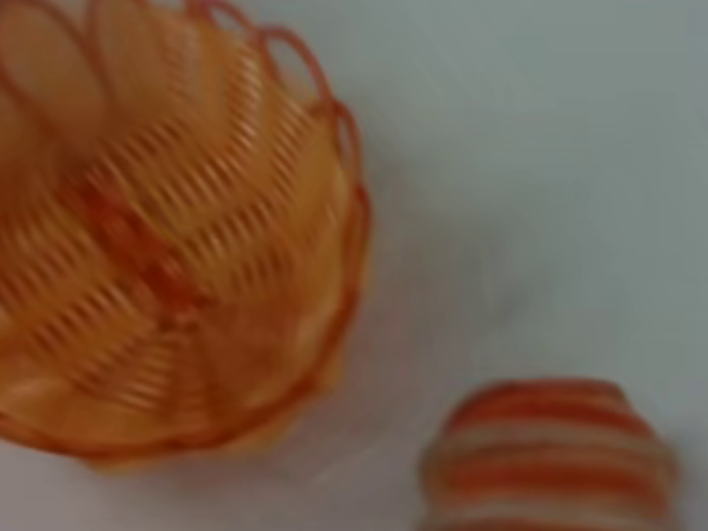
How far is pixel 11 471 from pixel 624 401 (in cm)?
16.7

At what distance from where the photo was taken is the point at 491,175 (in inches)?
15.42

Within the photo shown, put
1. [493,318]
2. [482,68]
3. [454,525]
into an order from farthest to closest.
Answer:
1. [482,68]
2. [493,318]
3. [454,525]

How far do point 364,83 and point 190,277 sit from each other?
0.303 feet

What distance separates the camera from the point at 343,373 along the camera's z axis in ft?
1.196

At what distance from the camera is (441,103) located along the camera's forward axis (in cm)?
41.1

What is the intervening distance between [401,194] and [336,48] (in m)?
0.066

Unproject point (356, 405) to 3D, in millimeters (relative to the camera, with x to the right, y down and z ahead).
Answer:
(1, 38, 358)

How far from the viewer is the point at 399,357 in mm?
363

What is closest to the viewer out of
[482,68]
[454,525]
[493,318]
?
[454,525]

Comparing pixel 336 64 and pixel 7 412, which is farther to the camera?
pixel 336 64

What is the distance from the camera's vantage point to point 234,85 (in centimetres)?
38.6

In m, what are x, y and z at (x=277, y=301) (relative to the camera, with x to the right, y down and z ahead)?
(-0.021, 0.010, 0.364)

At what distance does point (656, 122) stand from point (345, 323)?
4.98 inches

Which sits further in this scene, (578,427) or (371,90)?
(371,90)

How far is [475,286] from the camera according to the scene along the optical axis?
37.1 centimetres

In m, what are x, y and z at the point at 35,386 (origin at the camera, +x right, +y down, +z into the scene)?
(-0.083, 0.031, 0.352)

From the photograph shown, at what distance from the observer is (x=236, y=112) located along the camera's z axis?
1.275 feet

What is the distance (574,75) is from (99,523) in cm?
19.3

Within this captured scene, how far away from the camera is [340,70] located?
0.426 m

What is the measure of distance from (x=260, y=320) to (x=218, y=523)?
2.14 inches

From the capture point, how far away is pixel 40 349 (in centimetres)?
36.3

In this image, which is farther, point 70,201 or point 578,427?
point 70,201
